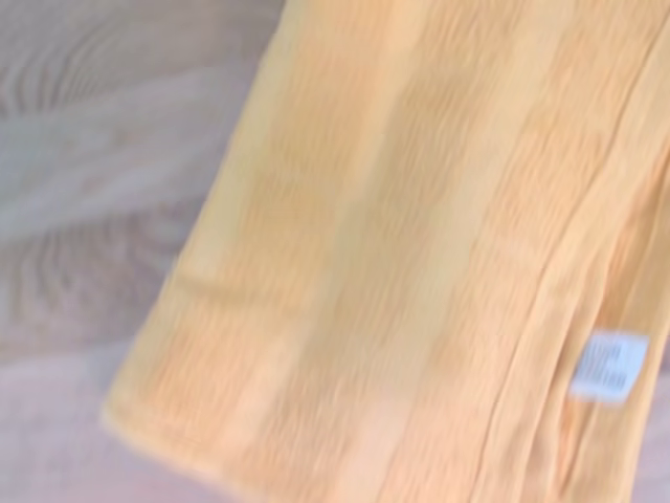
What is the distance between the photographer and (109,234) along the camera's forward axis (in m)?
0.263

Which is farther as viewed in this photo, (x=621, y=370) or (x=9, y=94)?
(x=9, y=94)

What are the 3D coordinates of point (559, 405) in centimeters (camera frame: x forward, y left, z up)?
(22.1, -7.5, -5.2)

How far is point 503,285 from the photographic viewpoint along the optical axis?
21.8cm

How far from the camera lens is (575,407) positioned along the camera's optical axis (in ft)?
0.729

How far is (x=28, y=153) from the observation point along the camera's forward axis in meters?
0.271

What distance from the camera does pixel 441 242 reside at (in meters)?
0.221

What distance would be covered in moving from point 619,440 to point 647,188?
0.290 ft

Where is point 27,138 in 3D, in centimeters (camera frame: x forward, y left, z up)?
(27.2, 13.6, 5.0)

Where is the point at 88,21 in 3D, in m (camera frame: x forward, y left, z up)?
(0.273, 0.110, 0.101)

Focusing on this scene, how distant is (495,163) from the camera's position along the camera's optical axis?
22.2 centimetres

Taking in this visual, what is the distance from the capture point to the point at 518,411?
0.717 feet

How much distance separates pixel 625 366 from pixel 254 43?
189 mm

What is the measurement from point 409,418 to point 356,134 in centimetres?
10.4

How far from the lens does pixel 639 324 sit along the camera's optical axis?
220 mm

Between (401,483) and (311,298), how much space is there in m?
0.071

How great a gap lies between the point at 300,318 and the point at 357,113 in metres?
0.079

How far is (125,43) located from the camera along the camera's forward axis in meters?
0.269

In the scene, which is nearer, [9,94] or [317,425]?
[317,425]

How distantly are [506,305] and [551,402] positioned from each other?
0.125 ft
